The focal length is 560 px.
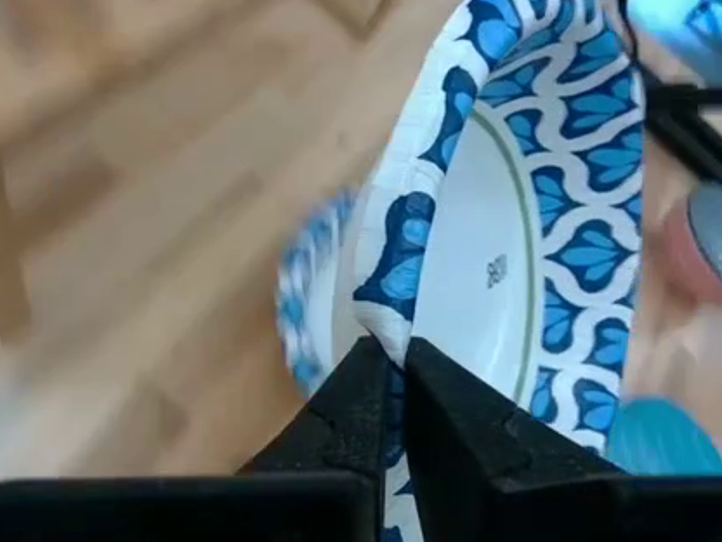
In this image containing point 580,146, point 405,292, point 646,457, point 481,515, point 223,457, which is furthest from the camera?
point 646,457

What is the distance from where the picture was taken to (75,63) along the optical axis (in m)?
0.186

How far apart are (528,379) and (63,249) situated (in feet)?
0.909

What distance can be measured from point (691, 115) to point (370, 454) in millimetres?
787

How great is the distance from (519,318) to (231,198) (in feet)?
0.831

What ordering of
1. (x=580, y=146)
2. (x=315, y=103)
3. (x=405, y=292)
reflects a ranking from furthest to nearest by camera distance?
(x=315, y=103) > (x=580, y=146) > (x=405, y=292)

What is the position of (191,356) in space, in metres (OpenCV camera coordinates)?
(-0.104, 0.052, 0.340)

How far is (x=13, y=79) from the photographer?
6.82 inches

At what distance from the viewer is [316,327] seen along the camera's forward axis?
35.2 cm

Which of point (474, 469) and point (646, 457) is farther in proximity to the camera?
point (646, 457)

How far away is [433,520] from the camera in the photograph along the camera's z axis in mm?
81

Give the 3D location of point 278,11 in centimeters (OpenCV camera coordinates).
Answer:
(-7.4, -23.1, 49.4)

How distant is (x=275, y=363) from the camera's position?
36.2cm

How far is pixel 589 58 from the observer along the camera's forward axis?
17.0cm

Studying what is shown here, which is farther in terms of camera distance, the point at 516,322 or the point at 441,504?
the point at 516,322

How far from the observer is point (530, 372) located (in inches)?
7.84

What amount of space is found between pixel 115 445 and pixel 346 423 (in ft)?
0.918

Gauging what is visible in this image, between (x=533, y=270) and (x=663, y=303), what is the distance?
0.429m

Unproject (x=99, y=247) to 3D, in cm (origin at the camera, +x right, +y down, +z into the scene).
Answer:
(-16.2, -1.4, 34.1)

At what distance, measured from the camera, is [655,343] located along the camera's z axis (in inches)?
20.95

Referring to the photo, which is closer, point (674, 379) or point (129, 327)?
point (129, 327)

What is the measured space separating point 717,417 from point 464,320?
0.464 m

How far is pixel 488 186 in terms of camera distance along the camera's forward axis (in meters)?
0.191
